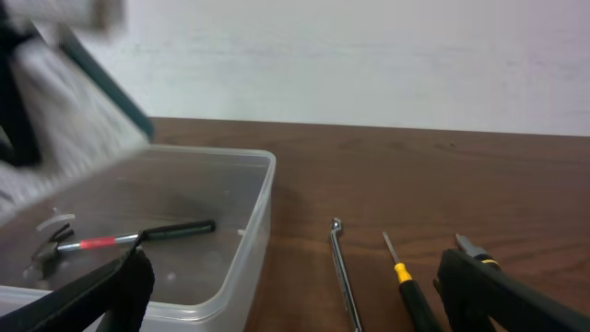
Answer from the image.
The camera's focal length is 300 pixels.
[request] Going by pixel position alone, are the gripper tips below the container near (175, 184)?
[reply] Yes
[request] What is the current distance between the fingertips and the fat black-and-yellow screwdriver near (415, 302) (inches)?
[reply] ~8.3 inches
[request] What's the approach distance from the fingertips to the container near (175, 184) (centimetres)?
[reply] ~22.7 centimetres
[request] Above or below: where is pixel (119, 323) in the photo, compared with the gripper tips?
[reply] Below
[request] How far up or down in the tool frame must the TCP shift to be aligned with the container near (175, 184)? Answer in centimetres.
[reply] Down: 9.1 centimetres
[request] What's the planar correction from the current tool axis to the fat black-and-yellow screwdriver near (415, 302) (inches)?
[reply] Right: 4.1 inches, down: 5.6 inches
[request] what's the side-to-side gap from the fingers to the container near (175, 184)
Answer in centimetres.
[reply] Left: 13.4 centimetres
